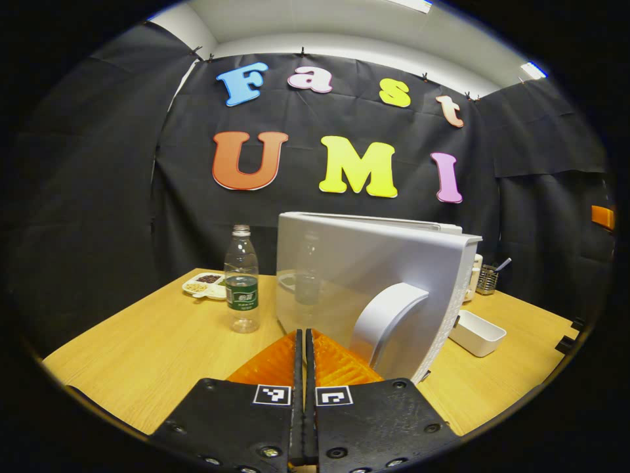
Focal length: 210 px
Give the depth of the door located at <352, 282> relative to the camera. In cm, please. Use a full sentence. The estimated depth of the door located at <352, 282> from the camera is 16.5 cm.
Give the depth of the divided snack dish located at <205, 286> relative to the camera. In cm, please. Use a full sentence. The estimated depth of the divided snack dish located at <205, 286> from the camera is 47.3 cm.
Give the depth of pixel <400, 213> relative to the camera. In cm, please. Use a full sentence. The estimated depth of pixel <400, 213> from the camera is 83.1 cm.
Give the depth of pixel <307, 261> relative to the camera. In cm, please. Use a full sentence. The estimated depth of pixel <307, 261> from the camera is 24.2 cm.
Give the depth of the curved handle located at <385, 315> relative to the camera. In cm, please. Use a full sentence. The estimated depth of the curved handle located at <385, 315> from the camera is 10.5 cm.
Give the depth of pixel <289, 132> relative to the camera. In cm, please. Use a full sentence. The estimated depth of pixel <289, 132> from the camera is 77.1 cm.
